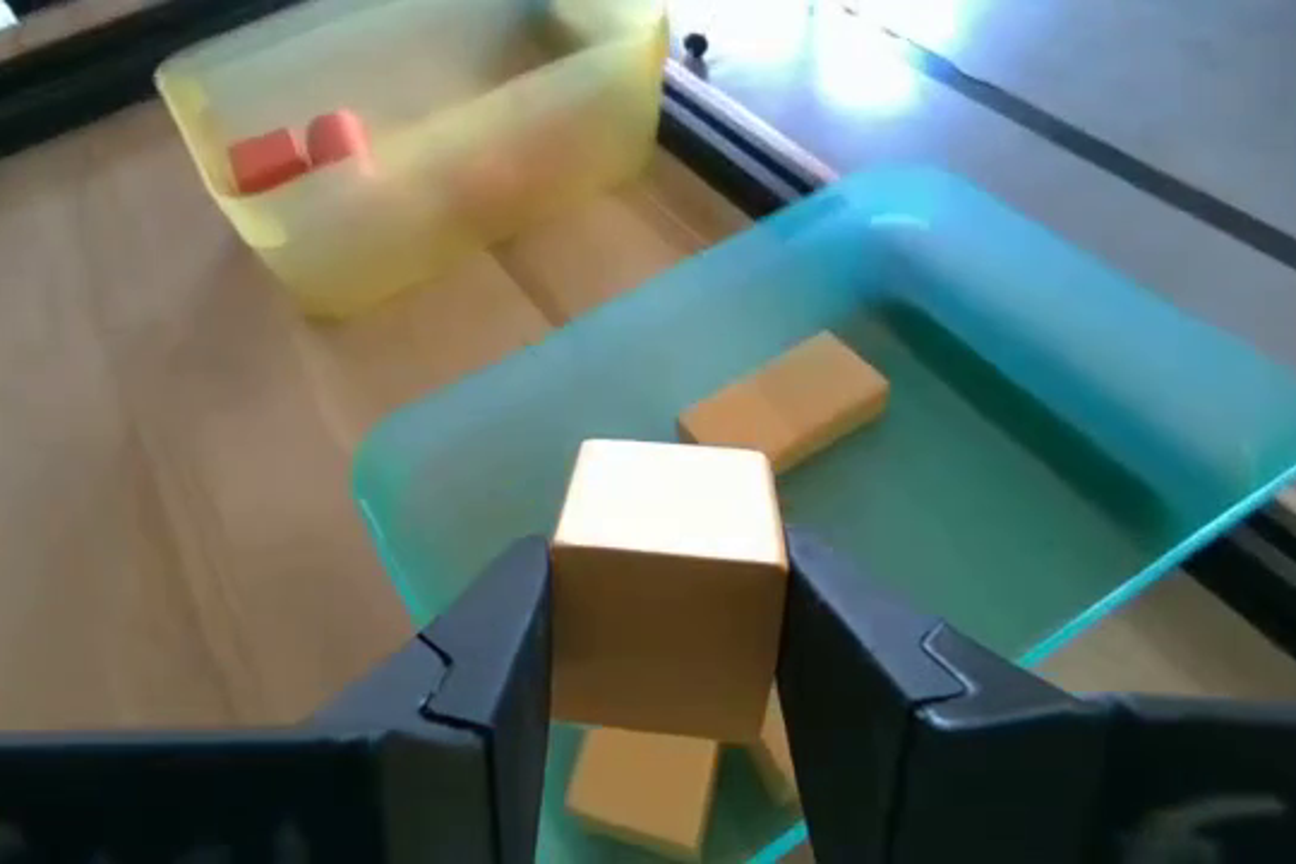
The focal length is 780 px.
**With x set to the brightly pale block @ (668, 538)'s center column, would img[:, x:] contain the red bar block @ (267, 159)'s center?**
No.

**If the two were slid sideways, each keeping its distance from the camera, until they overlapped in the picture, which of the red bar block @ (267, 159) or the brightly pale block @ (668, 538) would be partly hidden?**
The red bar block.

**By the rule that equal-sized things look smaller with distance, which of two equal-sized objects at these positions would seem largest, the brightly pale block @ (668, 538) or the red bar block @ (267, 159)?**
The brightly pale block.

**Viewed from the camera, which direction does the red bar block @ (267, 159) move if it trades places with the brightly pale block @ (668, 538): right or left?**
Right.

